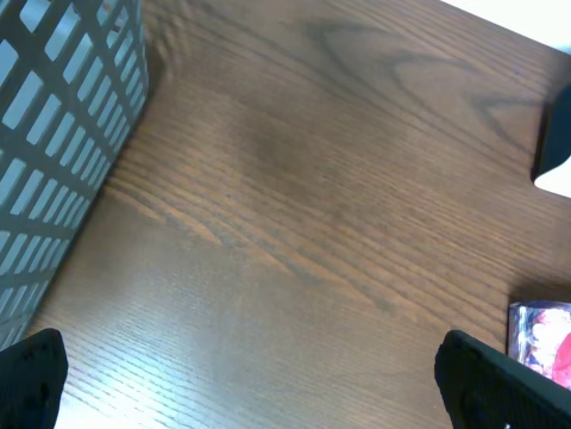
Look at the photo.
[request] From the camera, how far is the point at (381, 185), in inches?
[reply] It's 16.2 inches away.
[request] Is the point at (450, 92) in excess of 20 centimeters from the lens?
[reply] Yes.
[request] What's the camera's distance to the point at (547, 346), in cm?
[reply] I'd estimate 36.6 centimeters.
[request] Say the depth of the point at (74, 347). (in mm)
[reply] Roughly 338 millimeters from the viewpoint.
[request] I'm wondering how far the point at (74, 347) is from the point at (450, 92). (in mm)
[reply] About 467 millimeters apart.
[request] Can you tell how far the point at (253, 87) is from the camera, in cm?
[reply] It's roughly 40.7 centimeters from the lens.
